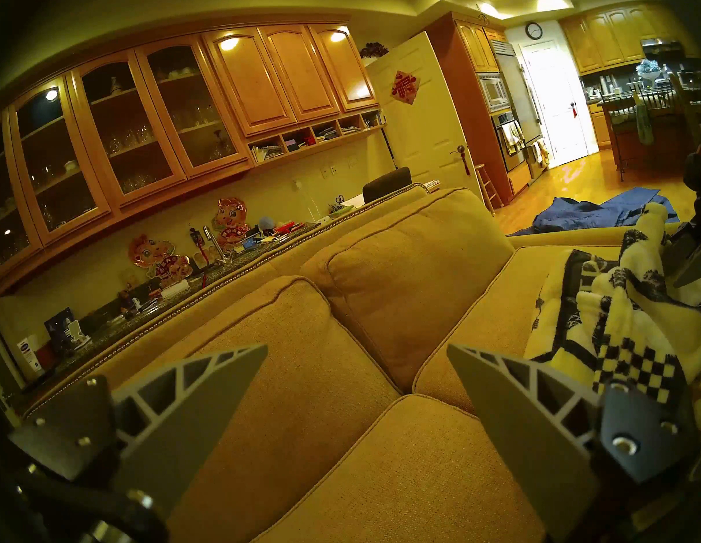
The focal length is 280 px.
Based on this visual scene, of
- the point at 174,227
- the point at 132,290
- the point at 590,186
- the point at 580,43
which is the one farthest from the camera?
the point at 580,43

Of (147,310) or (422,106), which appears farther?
(422,106)

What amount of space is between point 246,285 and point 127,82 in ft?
5.572

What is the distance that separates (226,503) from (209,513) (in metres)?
0.028

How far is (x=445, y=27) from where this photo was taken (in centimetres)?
276.5

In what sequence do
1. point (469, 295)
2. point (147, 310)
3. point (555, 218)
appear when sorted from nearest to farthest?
point (469, 295), point (147, 310), point (555, 218)

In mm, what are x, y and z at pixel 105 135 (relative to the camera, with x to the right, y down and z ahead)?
(-1371, -756, 1304)

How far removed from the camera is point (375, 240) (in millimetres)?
653

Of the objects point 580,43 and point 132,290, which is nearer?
point 132,290

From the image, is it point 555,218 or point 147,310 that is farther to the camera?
point 555,218

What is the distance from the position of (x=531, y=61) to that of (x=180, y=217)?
5.333 meters

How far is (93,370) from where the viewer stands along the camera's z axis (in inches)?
18.94

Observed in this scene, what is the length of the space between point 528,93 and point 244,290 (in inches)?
200.13

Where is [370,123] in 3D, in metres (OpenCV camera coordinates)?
(0.183, -1.340, 2.467)

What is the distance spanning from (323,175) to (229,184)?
2.641 ft

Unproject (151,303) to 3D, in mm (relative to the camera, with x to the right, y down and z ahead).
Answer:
(-968, 158, 1277)

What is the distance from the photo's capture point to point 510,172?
126.34 inches

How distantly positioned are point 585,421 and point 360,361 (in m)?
0.488

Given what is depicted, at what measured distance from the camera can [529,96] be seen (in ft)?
12.294

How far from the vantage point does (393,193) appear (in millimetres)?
1022

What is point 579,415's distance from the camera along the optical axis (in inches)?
2.22

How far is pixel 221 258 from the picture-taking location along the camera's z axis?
1848 millimetres

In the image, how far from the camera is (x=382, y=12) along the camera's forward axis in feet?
7.511
